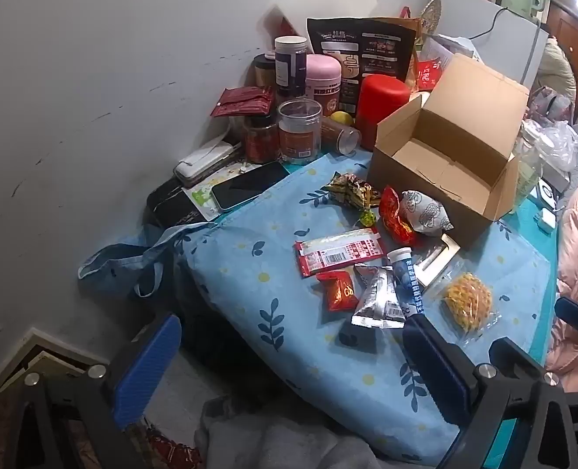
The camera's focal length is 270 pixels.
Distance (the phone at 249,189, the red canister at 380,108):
29.7 centimetres
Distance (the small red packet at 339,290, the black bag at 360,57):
52.0 centimetres
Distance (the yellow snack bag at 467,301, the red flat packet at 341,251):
20.8 centimetres
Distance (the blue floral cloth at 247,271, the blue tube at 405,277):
21.8 centimetres
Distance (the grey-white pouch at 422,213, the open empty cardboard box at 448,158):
28.5 centimetres
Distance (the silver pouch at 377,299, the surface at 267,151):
35.8 centimetres
